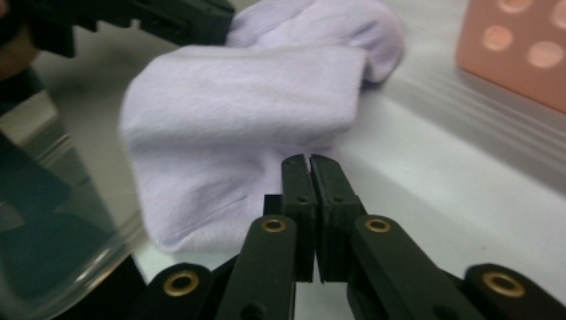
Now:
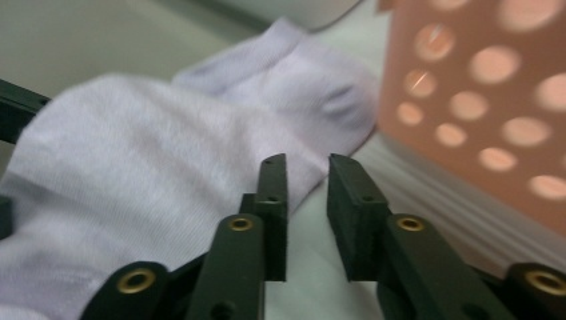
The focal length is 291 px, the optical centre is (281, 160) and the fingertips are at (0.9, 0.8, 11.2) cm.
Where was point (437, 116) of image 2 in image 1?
[529, 35]
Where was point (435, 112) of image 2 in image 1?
[529, 31]
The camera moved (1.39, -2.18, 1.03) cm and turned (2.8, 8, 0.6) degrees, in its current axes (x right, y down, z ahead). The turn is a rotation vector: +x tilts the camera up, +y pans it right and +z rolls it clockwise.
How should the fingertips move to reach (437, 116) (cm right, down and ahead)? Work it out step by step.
In image 1: (529, 35)
Lens distortion: small
Without the rotation = (529, 35) rotated by (-2.8, -8, -0.6) degrees = (461, 61)
Disparity in y = 61 - 116 = -55 px
Pixels from centre = 61 - 160 = -99 px
Depth = (focal length · move down - pixels from centre · move ahead) / disparity = (291 · (-2.18) - (-99) · 1.03) / (-55) = (-634.38 - (-101.97)) / (-55) = -532.41 / (-55) = 9.7 cm
Right of the camera = (x - centre x) · depth / focal length = (437 - 281) · 9.7 / 291 = 5.2 cm
Down from the camera = (y - centre y) · depth / focal length = (116 - 160) · 9.7 / 291 = -1.5 cm
Offset = (right, down, depth) - fingertips = (5.2, -1.5, 9.7) - (0.9, 0.8, 11.2) = (4.3, -2.3, -1.5) cm
Between the fingers? no
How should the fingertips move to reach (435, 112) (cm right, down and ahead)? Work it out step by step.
In image 1: (529, 31)
Lens distortion: small
Without the rotation = (529, 31) rotated by (-2.8, -8, -0.6) degrees = (461, 57)
Disparity in y = 57 - 112 = -55 px
Pixels from centre = 57 - 160 = -103 px
Depth = (focal length · move down - pixels from centre · move ahead) / disparity = (291 · (-2.18) - (-103) · 1.03) / (-55) = (-634.38 - (-106.09)) / (-55) = -528.29 / (-55) = 9.6 cm
Right of the camera = (x - centre x) · depth / focal length = (435 - 281) · 9.6 / 291 = 5.1 cm
Down from the camera = (y - centre y) · depth / focal length = (112 - 160) · 9.6 / 291 = -1.6 cm
Offset = (right, down, depth) - fingertips = (5.1, -1.6, 9.6) - (0.9, 0.8, 11.2) = (4.2, -2.4, -1.6) cm
Between the fingers? no
